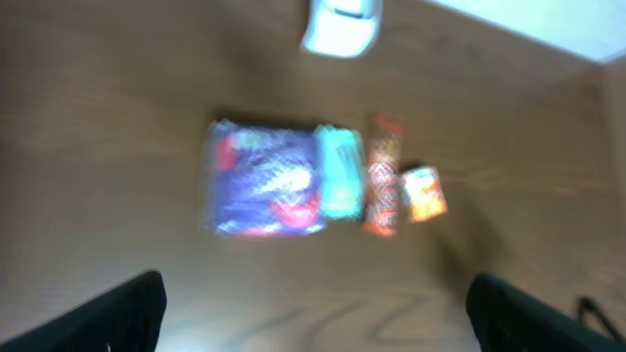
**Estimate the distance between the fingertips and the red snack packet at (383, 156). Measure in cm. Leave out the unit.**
42.2

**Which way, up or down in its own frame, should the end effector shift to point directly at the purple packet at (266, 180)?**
down

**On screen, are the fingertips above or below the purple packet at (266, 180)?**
below

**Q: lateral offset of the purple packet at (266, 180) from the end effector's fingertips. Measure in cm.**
5.4 to the left

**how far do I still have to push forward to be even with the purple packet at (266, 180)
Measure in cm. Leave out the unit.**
24.9

